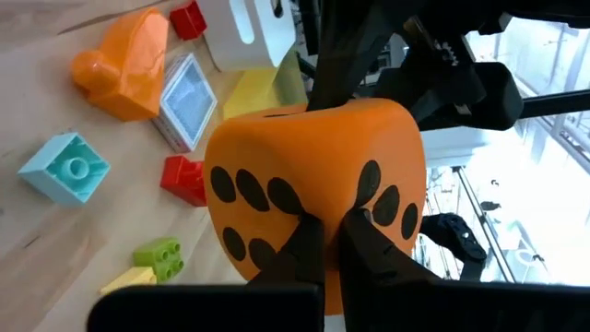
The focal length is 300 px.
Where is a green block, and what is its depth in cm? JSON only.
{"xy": [157, 254], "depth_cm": 24.2}
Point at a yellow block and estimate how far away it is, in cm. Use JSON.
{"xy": [140, 276], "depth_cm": 22.4}
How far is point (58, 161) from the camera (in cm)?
17.2
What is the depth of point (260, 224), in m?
0.129
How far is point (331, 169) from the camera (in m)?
0.106
